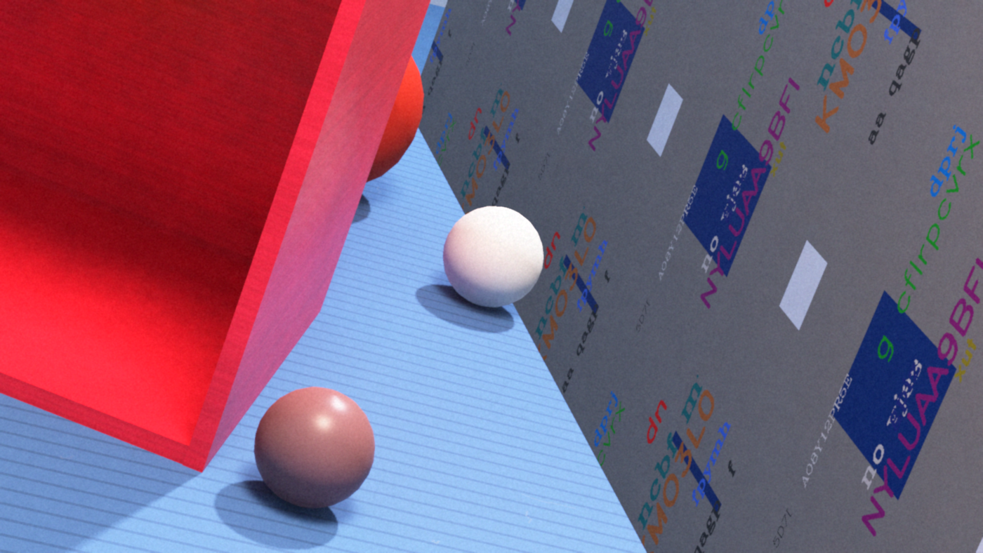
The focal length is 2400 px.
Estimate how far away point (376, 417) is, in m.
0.806
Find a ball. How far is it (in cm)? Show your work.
Pixel: (493, 257)
Opposite edges: (452, 228), (533, 285)
Size in the image = √((533 − 452)² + (285 − 228)²) = 99 px
Actual size ≈ 3.9 cm
Distance = focal length × actual size / size in the image = 2400 × 3.9 / 99 = 94.5 cm
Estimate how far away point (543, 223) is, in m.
1.869
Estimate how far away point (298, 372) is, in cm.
82.0
